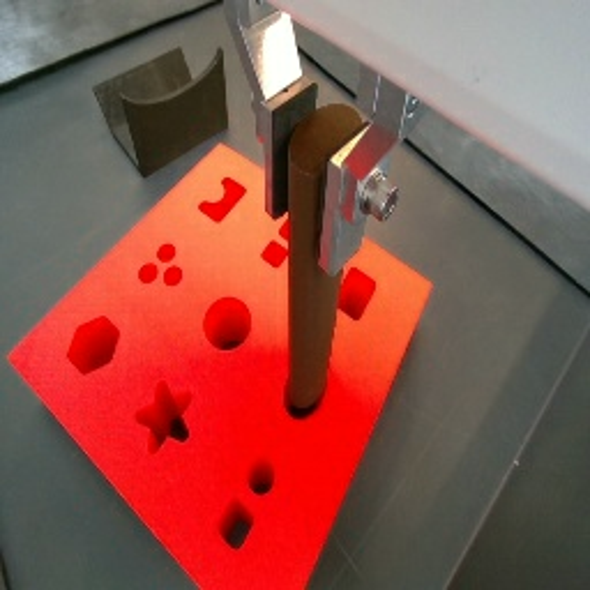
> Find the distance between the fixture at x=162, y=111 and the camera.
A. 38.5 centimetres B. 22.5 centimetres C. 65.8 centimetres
A. 38.5 centimetres
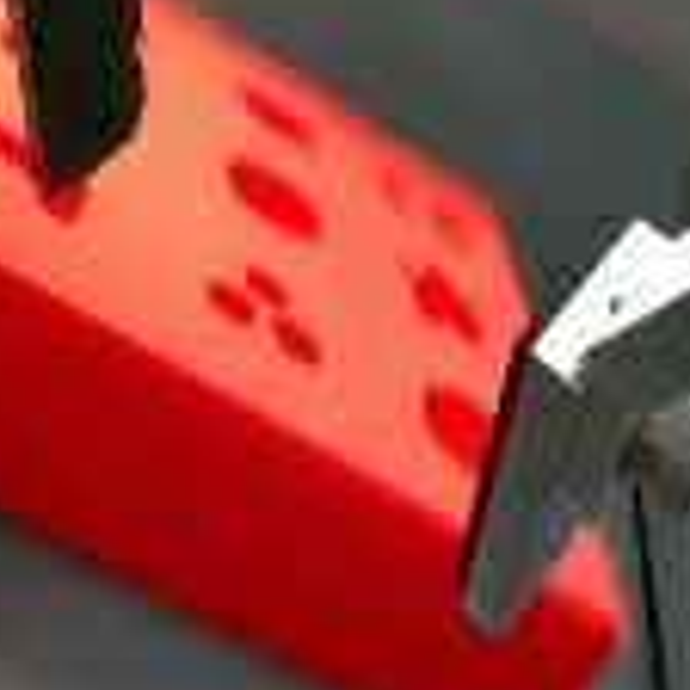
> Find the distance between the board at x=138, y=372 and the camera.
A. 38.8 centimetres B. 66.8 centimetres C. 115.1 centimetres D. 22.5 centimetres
D. 22.5 centimetres
